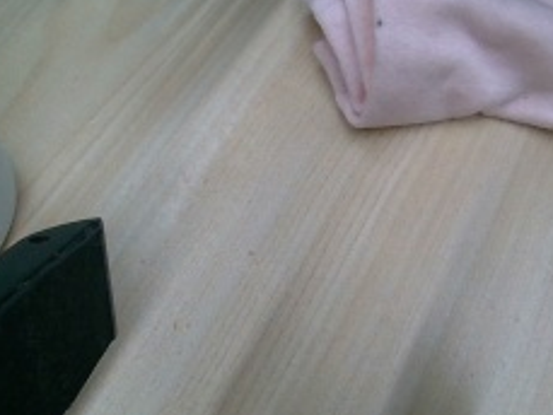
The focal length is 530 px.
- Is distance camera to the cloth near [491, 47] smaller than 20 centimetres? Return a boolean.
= True
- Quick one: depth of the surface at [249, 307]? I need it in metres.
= 0.140
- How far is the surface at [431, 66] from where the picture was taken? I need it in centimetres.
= 15.0
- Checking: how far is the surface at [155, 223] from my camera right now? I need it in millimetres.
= 152
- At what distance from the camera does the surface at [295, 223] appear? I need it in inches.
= 5.9
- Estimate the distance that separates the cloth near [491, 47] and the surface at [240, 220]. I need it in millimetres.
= 89
